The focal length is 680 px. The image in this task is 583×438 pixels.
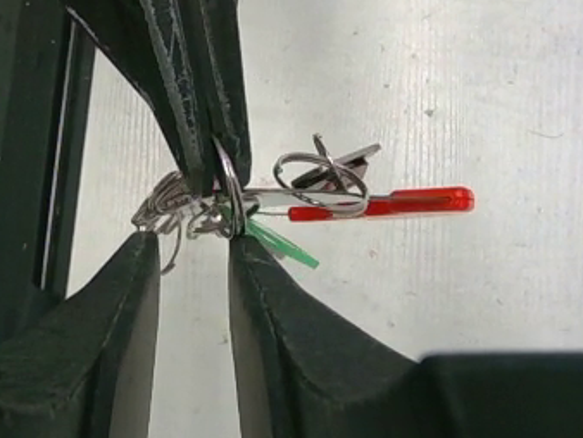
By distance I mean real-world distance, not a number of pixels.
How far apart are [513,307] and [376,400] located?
0.402 metres

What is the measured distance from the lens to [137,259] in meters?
0.123

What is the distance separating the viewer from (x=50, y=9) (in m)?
0.449

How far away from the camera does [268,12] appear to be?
440 millimetres

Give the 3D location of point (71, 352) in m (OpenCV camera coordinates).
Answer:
(-0.027, 0.016, 0.081)

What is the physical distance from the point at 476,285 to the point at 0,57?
13.65 inches

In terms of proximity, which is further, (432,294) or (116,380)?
(432,294)

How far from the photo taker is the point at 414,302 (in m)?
0.426

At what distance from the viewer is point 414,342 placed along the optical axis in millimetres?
425

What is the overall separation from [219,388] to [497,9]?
293 mm

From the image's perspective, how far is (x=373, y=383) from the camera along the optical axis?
7.1 cm

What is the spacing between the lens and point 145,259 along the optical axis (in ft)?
0.412

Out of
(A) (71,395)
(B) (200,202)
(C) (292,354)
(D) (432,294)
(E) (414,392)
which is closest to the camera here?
(E) (414,392)

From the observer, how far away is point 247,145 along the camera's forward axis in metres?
0.137

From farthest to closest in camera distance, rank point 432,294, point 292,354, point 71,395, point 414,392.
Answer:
point 432,294, point 292,354, point 71,395, point 414,392

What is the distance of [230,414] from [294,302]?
344mm

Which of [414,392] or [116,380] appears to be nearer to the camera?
[414,392]

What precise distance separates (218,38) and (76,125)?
0.341 metres

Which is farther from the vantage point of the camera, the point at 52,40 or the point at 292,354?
the point at 52,40

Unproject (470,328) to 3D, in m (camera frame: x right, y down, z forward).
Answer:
(0.104, 0.064, 0.424)

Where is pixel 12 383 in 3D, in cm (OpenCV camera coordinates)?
(-2.9, 1.7, 6.9)

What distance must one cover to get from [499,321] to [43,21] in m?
0.354

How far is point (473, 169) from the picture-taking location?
429 mm
